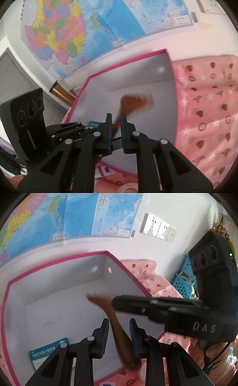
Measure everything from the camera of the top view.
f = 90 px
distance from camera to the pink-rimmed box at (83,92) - 12.6 inches
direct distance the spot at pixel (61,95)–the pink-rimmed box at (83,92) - 10.5 inches
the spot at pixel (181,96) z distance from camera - 7.5 inches
